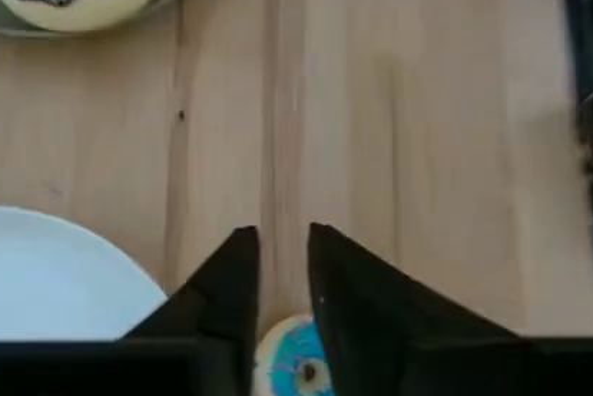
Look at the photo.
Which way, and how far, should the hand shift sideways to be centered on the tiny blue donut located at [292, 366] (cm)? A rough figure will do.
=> 2 centimeters to the right
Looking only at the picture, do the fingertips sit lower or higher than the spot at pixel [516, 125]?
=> lower
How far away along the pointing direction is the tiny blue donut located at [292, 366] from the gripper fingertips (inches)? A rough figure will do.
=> approximately 3 inches
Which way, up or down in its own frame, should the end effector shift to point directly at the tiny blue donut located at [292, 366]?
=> down
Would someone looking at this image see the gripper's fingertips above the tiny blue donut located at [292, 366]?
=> yes
